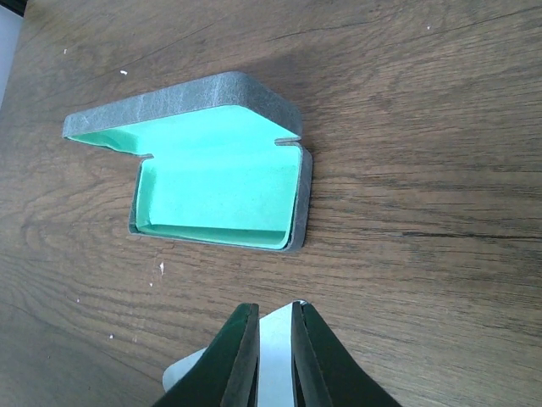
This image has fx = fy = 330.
between the spot at column 100, row 16 and the spot at column 386, row 56 which is further from camera
a: the spot at column 100, row 16 b: the spot at column 386, row 56
Answer: a
How far off is the spot at column 399, row 156 from whoever took this picture?
a: 0.318 meters b: 0.181 meters
Answer: b
How far is the spot at column 257, row 167 from me, looking through this camera?
a: 0.100 meters b: 0.228 meters c: 0.066 meters d: 0.151 meters
Answer: b
What's the range from the camera to the spot at column 92, row 97?
a: 1.384 meters b: 0.742 meters c: 0.213 meters d: 0.398 meters
Answer: d
